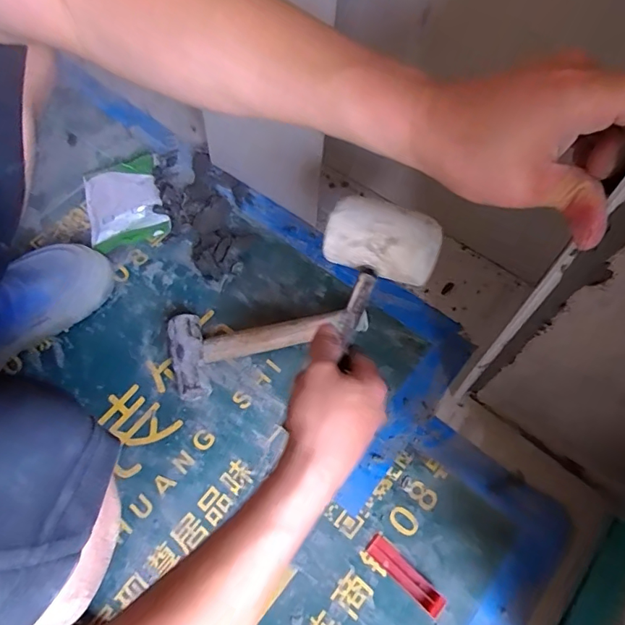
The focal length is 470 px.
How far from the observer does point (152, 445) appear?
1.807ft

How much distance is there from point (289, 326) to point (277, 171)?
248 millimetres

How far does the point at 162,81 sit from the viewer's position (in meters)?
0.294

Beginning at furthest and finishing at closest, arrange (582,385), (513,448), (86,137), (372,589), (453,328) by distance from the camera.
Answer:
(86,137) → (453,328) → (513,448) → (372,589) → (582,385)

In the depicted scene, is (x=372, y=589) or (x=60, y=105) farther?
(x=60, y=105)

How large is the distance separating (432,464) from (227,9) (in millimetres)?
469

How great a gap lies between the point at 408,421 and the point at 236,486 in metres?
0.211

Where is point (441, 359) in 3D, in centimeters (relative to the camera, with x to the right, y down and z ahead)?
(16.1, 5.9, 58.5)

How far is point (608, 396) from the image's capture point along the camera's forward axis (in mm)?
396

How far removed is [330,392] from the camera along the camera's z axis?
0.342m

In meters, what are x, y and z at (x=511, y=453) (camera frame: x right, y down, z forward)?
(0.229, 0.163, 0.538)

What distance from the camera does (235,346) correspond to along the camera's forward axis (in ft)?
1.870

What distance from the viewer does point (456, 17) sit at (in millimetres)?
456

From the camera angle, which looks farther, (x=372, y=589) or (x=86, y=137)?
(x=86, y=137)

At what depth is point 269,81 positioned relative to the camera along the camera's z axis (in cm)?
27.2

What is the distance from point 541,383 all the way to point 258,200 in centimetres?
45.9

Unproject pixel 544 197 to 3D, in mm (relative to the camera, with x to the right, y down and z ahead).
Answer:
(124, -61, 250)

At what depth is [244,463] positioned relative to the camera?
53.7 centimetres

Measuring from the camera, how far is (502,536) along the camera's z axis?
487mm

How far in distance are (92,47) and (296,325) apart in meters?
0.359

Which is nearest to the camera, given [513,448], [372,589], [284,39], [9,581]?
[9,581]

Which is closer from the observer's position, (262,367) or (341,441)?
(341,441)

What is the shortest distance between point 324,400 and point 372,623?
0.919 ft
